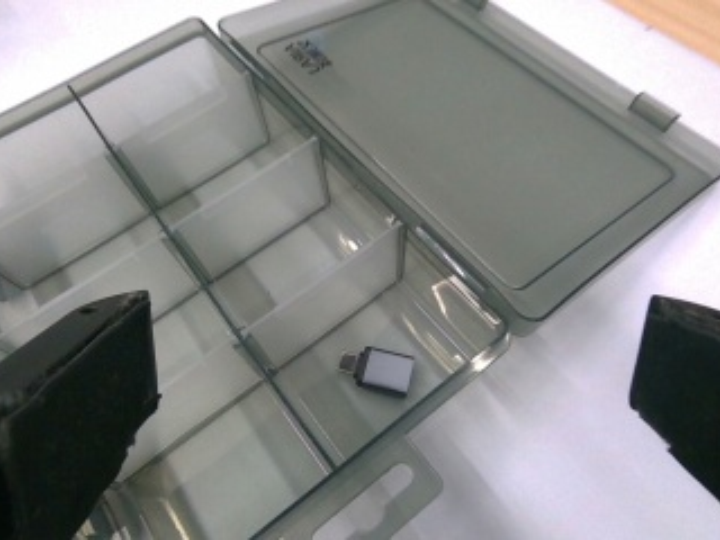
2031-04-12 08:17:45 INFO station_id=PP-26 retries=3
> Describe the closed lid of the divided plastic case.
The lid isn't closed; it is open.
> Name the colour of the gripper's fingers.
The gripper's fingers are black.
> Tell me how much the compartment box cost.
Can't tell from the photo.
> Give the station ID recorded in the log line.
PP-26
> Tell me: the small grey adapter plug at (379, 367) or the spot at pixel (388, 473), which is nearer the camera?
spot at pixel (388, 473)
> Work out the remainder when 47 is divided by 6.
The remainder is 5.
